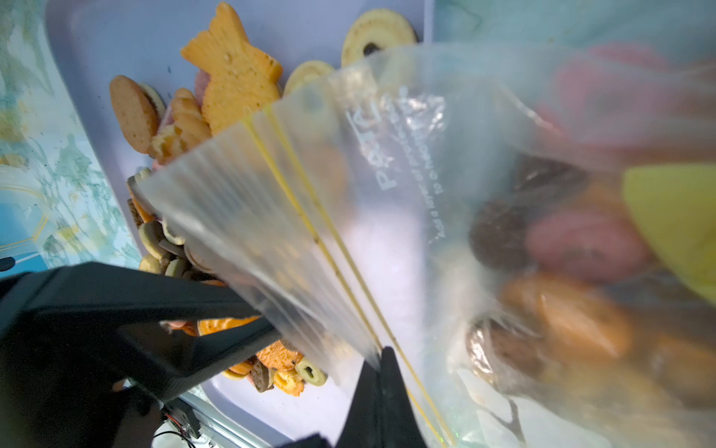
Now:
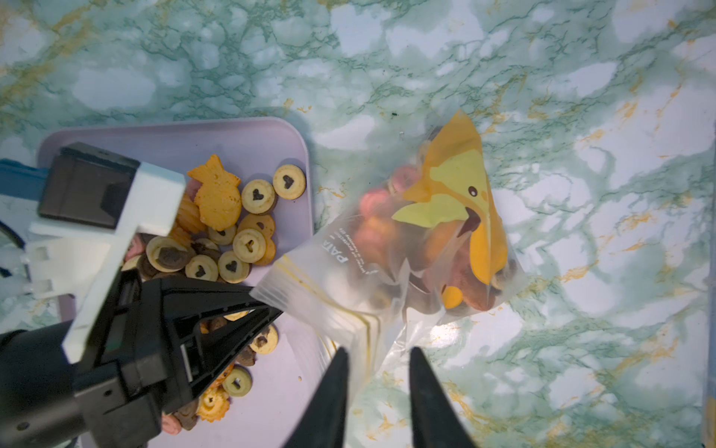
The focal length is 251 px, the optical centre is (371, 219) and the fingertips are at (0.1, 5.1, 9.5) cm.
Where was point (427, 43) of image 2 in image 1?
out of view
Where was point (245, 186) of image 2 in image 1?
[288, 80]
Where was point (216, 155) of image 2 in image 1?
[227, 5]
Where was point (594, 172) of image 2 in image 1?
out of view
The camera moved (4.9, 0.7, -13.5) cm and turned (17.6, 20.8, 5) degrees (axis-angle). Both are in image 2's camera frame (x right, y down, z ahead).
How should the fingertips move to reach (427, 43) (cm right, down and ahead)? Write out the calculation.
Same point in image 1: out of view, so can't triangulate
Depth ≈ 22.5 cm
Right of the camera ≈ 5.0 cm
Down from the camera ≈ -14.8 cm
From the fingertips = (right, down, depth) − fingertips = (5.0, -14.8, 22.5) − (0.1, 5.1, 9.5) = (4.9, -19.9, 13.0) cm
Is that point where the fingertips would close? no
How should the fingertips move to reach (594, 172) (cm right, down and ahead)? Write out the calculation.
Same point in image 1: out of view, so can't triangulate
Depth ≈ 22.8 cm
Right of the camera ≈ 20.3 cm
Down from the camera ≈ -4.0 cm
From the fingertips = (right, down, depth) − fingertips = (20.3, -4.0, 22.8) − (0.1, 5.1, 9.5) = (20.2, -9.1, 13.3) cm
Is that point where the fingertips would close? no
